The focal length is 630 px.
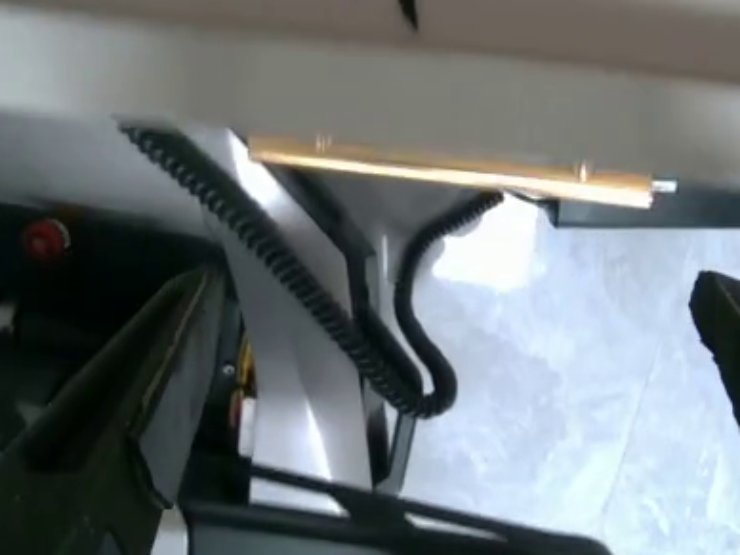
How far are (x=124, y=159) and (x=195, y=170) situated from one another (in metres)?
0.085

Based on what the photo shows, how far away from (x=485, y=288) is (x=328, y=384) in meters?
0.249

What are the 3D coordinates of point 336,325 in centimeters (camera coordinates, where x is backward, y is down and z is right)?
(-45.4, 3.5, -2.3)

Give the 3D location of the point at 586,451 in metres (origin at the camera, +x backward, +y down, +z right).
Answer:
(-0.749, 0.217, 0.271)

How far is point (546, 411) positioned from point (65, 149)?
56.5 centimetres

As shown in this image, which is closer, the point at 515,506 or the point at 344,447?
the point at 344,447

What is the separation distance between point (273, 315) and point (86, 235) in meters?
0.147

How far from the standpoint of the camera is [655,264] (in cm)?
64.0

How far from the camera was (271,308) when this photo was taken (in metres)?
0.458

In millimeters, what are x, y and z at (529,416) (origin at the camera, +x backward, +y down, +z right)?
(-734, 169, 193)

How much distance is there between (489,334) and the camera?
69.2 centimetres

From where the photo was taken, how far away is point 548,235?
63.9 cm

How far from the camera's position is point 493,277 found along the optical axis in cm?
66.4

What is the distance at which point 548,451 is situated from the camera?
2.475 feet

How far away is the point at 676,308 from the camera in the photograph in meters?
0.660

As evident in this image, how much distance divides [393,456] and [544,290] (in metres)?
0.250

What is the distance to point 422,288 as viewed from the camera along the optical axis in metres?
0.677

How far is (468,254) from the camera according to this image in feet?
2.149

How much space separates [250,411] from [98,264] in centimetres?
15.9
